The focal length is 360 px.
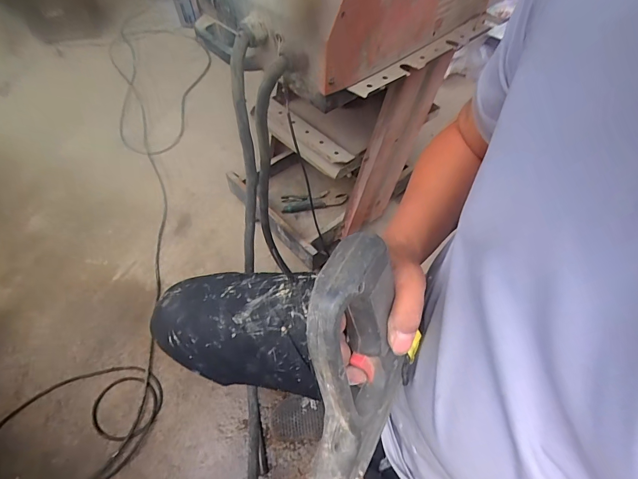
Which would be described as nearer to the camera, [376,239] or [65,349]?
[376,239]

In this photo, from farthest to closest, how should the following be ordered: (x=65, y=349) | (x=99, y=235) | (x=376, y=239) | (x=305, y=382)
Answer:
1. (x=99, y=235)
2. (x=65, y=349)
3. (x=305, y=382)
4. (x=376, y=239)

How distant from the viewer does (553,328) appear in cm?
21.4

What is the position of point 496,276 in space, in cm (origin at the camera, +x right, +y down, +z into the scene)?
(12.3, 2.5, 24.8)

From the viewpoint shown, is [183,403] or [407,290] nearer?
[407,290]

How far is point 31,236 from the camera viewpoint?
128.2 centimetres

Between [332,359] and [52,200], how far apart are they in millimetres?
1714

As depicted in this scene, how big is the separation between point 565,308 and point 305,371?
0.378 meters

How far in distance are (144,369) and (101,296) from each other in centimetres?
32.0

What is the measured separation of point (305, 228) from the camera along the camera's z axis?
114.2cm

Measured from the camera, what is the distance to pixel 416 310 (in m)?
0.278

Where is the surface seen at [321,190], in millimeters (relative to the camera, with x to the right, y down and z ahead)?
(11, -172, 1253)

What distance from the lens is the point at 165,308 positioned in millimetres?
505

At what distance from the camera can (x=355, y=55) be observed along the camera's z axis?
56.1cm

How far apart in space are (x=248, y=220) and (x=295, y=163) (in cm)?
57.5

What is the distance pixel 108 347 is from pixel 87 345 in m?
0.066

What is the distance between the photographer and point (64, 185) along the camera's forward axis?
1487mm

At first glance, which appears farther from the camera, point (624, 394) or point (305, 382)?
point (305, 382)

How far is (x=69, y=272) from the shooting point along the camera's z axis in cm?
122.8

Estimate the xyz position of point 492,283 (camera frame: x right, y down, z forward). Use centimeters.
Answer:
(12.3, 3.1, 25.3)

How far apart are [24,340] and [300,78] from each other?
45.36 inches

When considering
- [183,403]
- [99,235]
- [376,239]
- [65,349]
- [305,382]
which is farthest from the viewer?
[99,235]

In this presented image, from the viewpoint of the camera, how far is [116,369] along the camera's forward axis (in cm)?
101.5
